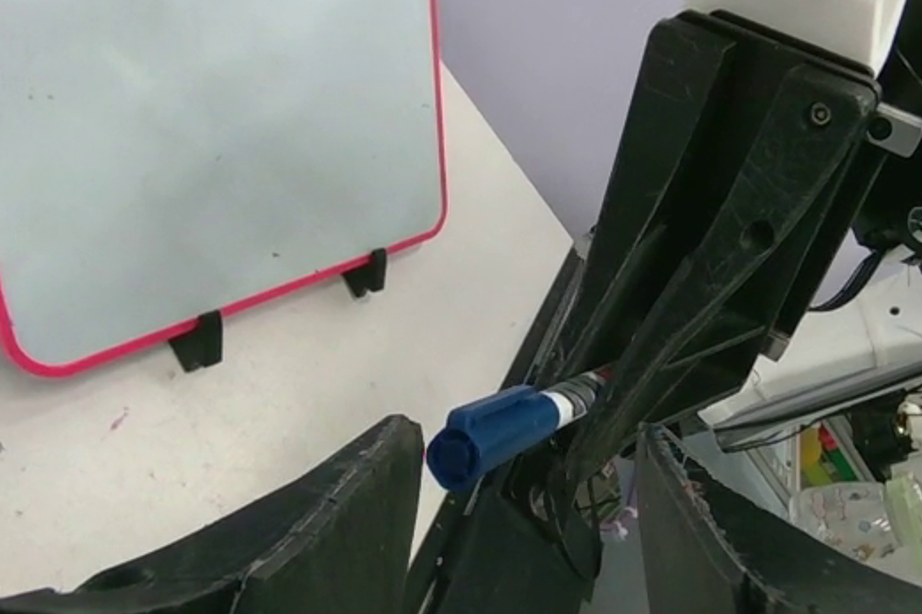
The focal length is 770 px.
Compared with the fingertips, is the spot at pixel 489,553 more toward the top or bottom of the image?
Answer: bottom
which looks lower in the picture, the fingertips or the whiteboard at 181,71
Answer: the fingertips
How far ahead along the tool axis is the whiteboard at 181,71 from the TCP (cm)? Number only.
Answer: 26.8
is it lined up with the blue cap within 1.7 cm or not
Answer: yes
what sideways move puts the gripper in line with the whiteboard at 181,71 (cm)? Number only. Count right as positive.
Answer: -18.5
